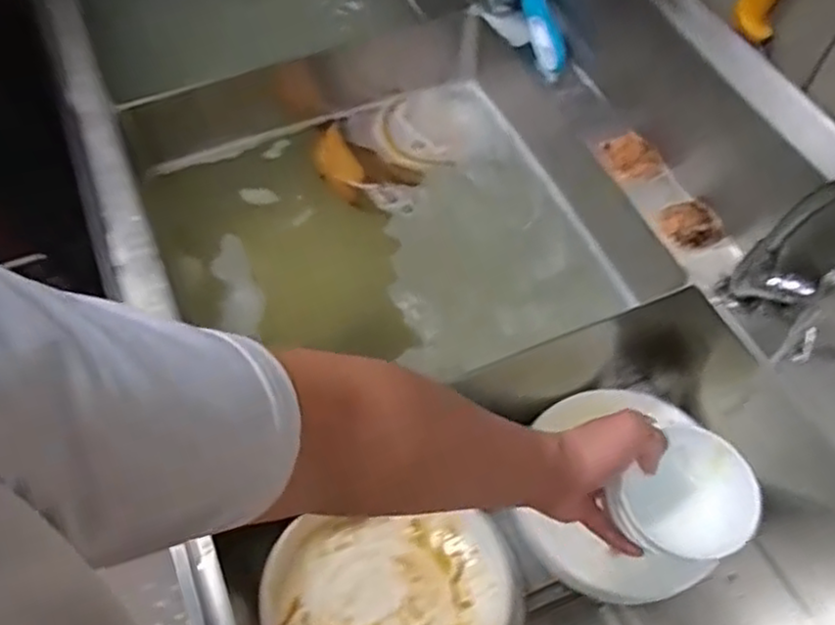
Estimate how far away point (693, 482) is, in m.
0.544
